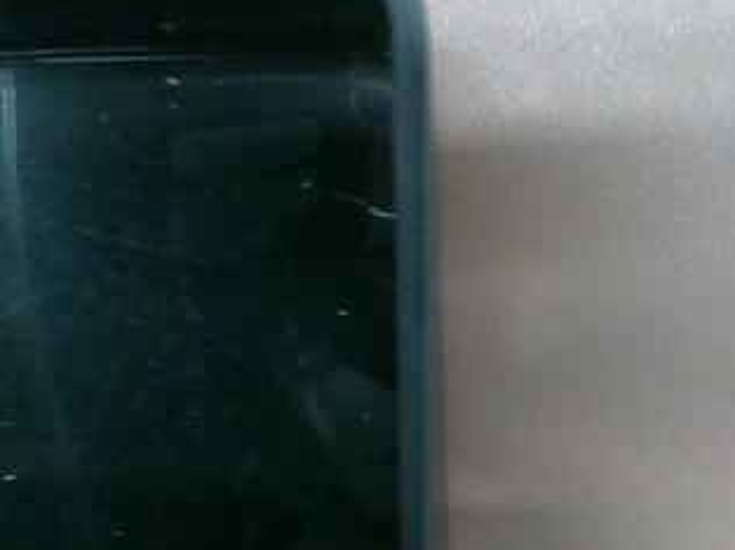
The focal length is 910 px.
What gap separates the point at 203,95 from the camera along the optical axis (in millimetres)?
218

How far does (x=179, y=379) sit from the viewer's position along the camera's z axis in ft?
0.77

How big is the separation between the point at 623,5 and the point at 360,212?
0.247ft

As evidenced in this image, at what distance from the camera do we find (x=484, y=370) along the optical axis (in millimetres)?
219

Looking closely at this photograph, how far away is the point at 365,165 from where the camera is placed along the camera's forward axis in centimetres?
21.6

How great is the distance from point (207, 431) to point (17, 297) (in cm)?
5.6

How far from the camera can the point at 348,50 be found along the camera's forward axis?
20.3 centimetres

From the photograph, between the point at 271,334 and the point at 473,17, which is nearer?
the point at 473,17

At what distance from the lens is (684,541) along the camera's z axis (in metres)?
0.22

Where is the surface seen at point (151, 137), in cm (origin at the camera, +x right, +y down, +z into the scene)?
(-4.9, -3.1, 22.2)

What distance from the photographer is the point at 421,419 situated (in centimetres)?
13.4

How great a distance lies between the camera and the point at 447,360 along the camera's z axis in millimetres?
221

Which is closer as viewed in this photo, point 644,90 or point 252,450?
point 644,90

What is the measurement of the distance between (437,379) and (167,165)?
81 millimetres

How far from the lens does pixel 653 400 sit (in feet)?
0.70

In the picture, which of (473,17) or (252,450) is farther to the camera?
(252,450)

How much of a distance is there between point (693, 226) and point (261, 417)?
115mm

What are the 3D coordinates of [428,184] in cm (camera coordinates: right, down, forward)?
(0.9, -1.2, 12.5)

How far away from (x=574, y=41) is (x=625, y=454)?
9.9 cm

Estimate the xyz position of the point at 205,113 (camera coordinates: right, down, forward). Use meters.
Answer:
(-0.036, -0.036, 0.219)
